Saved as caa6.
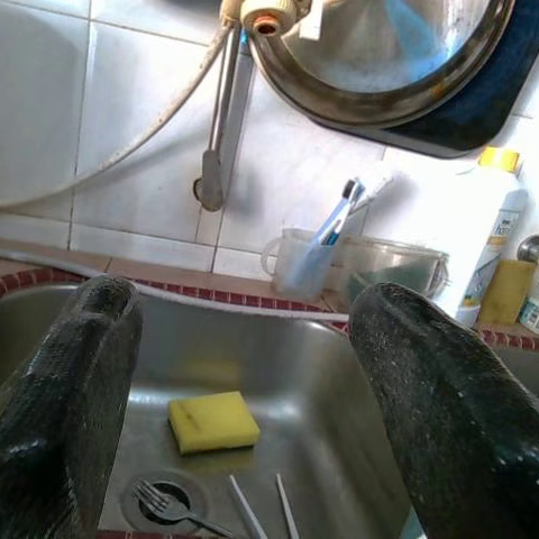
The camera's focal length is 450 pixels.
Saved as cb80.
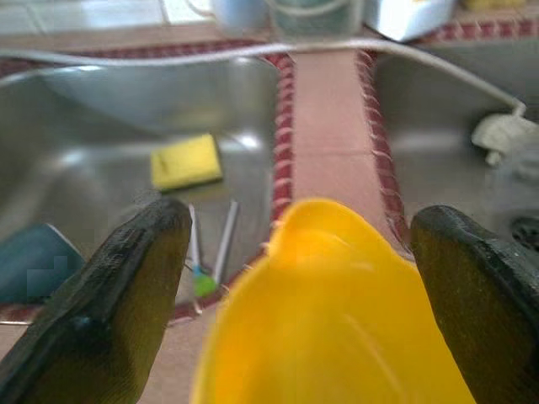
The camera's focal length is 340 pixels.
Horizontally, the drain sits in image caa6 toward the left.
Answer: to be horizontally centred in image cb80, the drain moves left.
